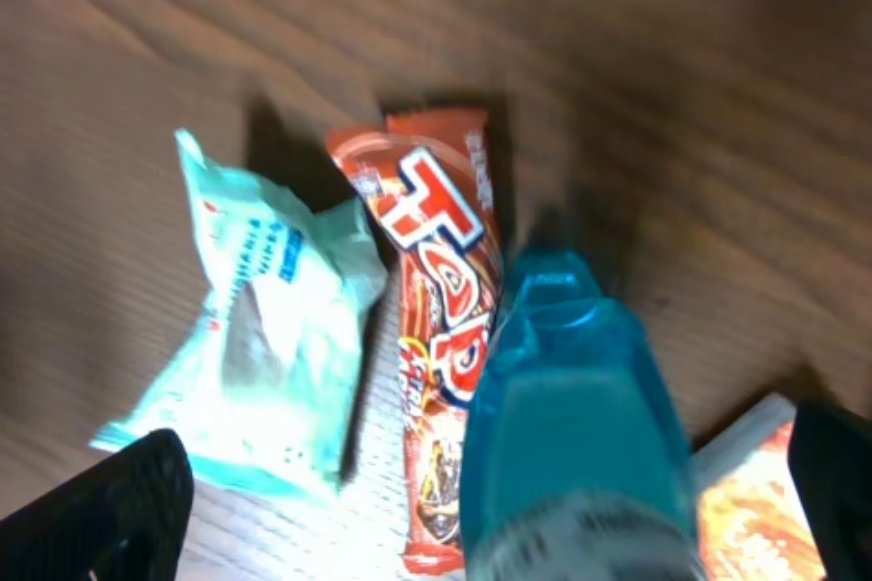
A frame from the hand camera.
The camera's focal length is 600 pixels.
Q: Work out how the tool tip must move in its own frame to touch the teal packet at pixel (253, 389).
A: Left 7.1 centimeters, down 5.0 centimeters, forward 8.3 centimeters.
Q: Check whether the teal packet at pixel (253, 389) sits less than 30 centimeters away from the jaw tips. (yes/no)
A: Yes.
